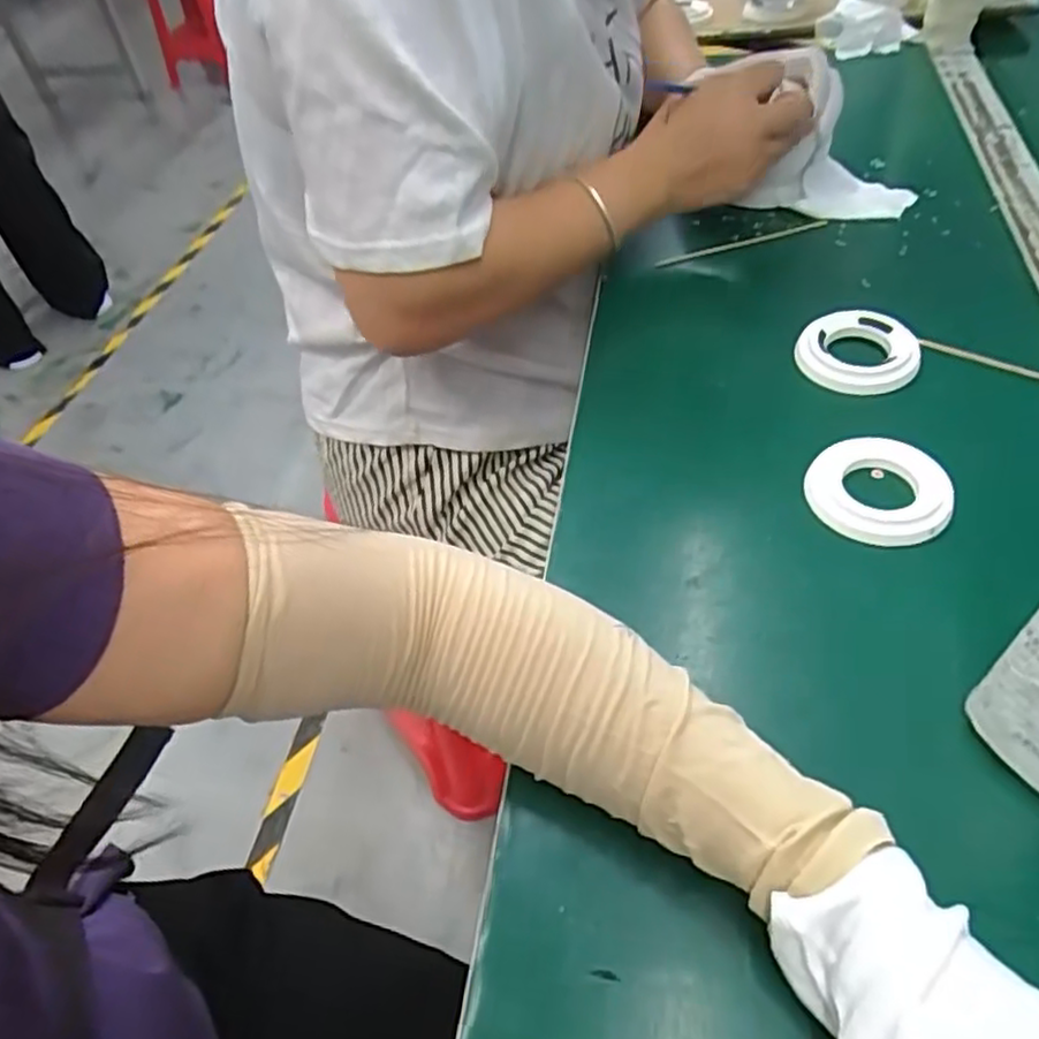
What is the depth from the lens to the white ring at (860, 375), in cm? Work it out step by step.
Edges: (792, 352), (921, 352)
Real span across the line of sight ≈ 8.1 cm
Span in pixels = 921 - 792 = 129 px
Focal length ≈ 770 px
Depth = focal length * real span / span in pixels = 770 * 8.1 / 129 = 48.3 cm
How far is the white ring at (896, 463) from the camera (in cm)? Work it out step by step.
Edges: (803, 491), (954, 491)
Real span across the line of sight ≈ 8.0 cm
Span in pixels = 954 - 803 = 151 px
Depth = focal length * real span / span in pixels = 770 * 8.0 / 151 = 40.8 cm
